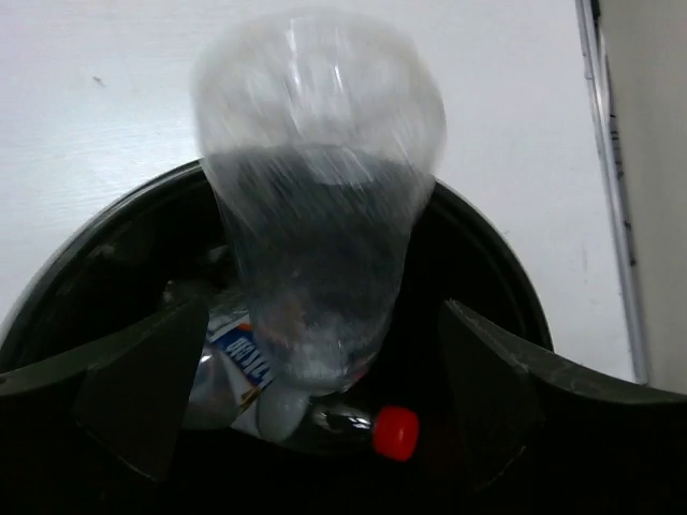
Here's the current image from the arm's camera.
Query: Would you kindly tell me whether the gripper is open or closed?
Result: It is open.
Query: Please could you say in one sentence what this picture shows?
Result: It shows a view from a gripper looking down at a black bin holding plastic items, with a clear plastic object in front.
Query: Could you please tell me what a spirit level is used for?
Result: A spirit level is used to check whether a surface is perfectly horizontal or vertical.
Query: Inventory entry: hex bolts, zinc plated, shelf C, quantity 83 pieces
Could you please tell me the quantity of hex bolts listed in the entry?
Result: 83 pieces
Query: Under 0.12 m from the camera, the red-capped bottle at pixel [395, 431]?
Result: No
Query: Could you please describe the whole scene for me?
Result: A clear, blurry plastic item shaped like a cup or bottle is seen over a round black container resting on a whitish surface. Inside the container are other items, including a bottle with a red cap and something with a blue and white label. Dark gripper fingers reach in from the lower left and lower right.
